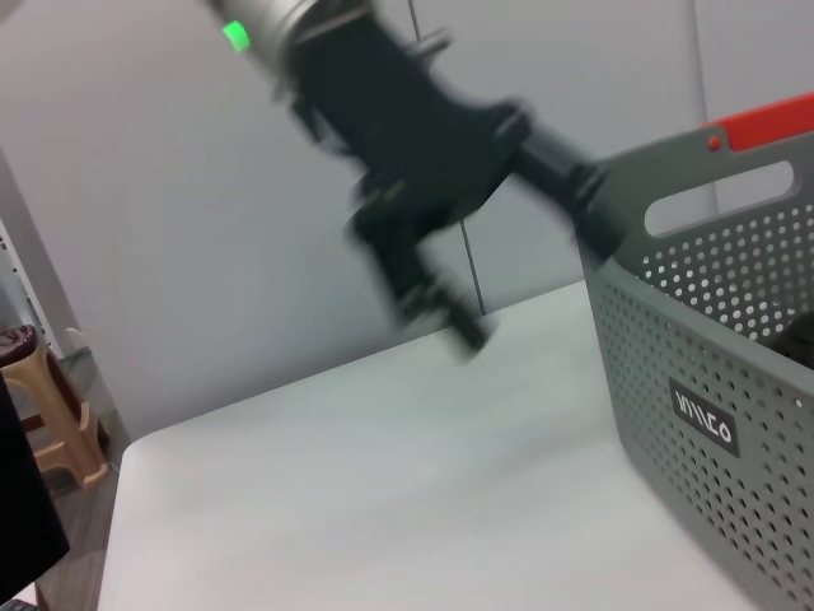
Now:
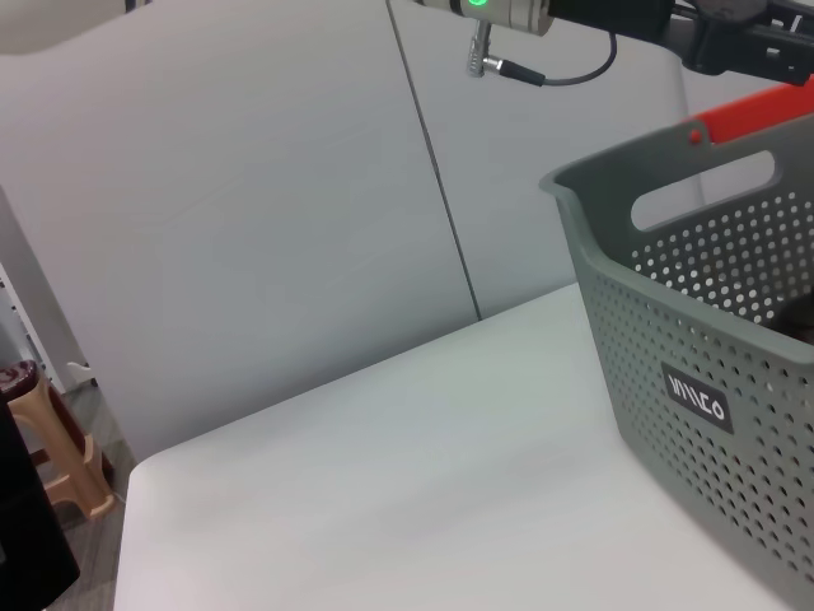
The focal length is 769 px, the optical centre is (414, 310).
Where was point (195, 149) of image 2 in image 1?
[202, 127]
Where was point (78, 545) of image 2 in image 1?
[70, 512]
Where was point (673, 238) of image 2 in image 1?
[686, 246]
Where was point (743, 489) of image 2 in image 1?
[745, 513]
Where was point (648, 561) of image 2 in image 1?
[642, 577]
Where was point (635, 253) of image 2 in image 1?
[646, 260]
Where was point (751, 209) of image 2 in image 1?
[766, 220]
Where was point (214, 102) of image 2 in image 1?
[223, 80]
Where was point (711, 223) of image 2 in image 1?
[725, 232]
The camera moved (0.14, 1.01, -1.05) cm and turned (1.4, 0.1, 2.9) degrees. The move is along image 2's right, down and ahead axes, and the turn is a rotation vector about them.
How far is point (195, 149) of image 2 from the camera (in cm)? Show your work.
Same point in image 1: (202, 127)
Lens distortion: small
Without the rotation = (202, 127) rotated by (-1.4, -0.1, -2.9) degrees = (193, 158)
Shift in y = 158 - 149 = 9 px, too small to triangulate
Depth: about 72.3 cm
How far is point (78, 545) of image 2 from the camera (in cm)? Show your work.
Same point in image 1: (70, 512)
Lens distortion: small
Without the rotation = (70, 512) rotated by (-1.4, -0.1, -2.9) degrees = (77, 550)
Shift in y = 550 - 545 = 5 px, too small to triangulate
Depth: about 207.4 cm
